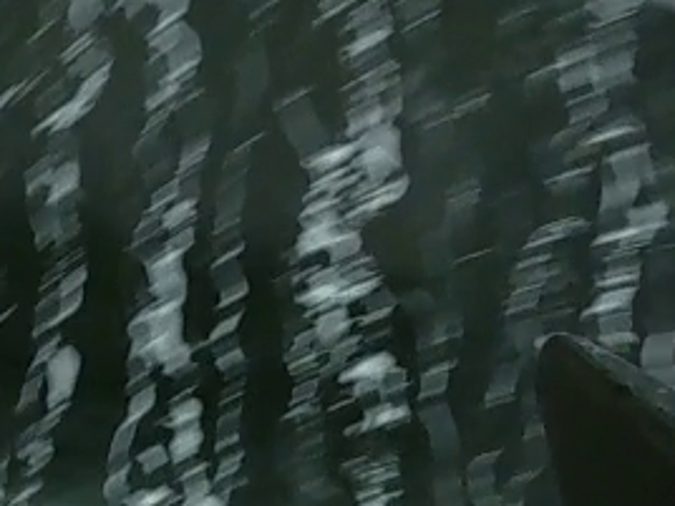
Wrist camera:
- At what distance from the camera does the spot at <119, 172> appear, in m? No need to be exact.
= 0.54
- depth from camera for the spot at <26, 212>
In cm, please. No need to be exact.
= 51
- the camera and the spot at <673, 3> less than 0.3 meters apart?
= No
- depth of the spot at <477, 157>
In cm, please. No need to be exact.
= 67
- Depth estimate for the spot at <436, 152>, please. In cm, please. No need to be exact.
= 66
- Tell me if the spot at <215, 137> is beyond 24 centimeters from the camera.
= Yes
